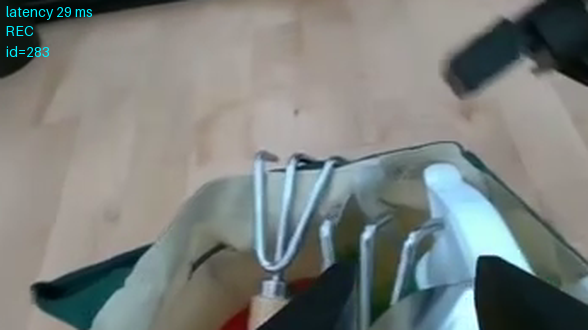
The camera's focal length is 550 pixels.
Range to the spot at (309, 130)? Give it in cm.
Approx. 42.4 cm
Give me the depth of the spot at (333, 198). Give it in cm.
Approx. 21.7 cm
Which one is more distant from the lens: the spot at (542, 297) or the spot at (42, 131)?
The spot at (42, 131)
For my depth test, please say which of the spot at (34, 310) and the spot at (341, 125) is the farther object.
The spot at (341, 125)
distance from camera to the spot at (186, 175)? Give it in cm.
Approx. 41.5 cm
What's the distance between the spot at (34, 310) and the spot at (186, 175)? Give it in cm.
Approx. 12.9 cm
